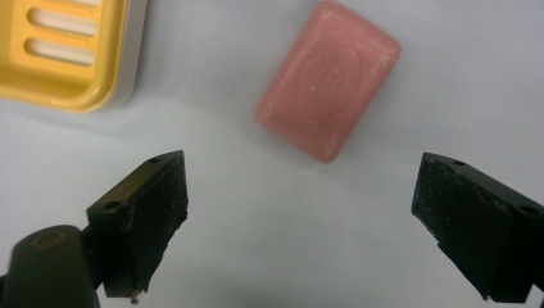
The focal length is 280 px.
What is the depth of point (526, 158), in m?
0.18
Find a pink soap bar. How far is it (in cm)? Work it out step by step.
Location: (329, 80)
Opposite edges: (290, 143), (365, 19)
Size in the image = sqrt((365 - 290)**2 + (143 - 19)**2) = 145 px
Actual size ~ 7.6 cm
Distance from the camera = focal length * actual size / size in the image = 280 * 7.6 / 145 = 14.7 cm
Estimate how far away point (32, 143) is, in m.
0.18
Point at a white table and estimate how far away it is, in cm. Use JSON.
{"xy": [257, 256], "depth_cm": 19.1}
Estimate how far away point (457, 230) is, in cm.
7.7
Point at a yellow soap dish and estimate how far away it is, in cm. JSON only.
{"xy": [64, 51], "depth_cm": 16.4}
